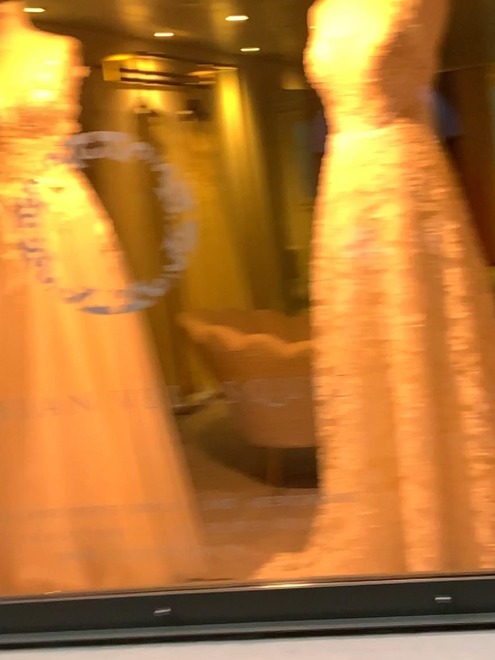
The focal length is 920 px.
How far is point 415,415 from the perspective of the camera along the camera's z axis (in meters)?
2.34

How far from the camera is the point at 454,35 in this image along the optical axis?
4450mm

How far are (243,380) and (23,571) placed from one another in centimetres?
131

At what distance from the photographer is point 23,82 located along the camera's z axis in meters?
2.48

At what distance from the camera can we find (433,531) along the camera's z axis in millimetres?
2352

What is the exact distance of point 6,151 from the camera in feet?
8.17

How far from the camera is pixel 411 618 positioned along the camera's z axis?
5.55 ft

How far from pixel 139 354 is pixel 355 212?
0.75 meters

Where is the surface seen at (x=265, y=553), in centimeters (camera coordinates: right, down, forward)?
(5, 63, 263)

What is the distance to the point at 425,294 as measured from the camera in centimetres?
230

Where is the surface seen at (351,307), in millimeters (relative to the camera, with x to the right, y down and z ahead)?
(269, -59, 2389)

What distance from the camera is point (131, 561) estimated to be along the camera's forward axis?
2.37 meters

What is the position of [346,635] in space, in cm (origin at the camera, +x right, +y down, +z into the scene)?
(18, 55, 168)

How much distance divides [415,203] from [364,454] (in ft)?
2.16

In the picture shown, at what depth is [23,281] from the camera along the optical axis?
8.28 ft
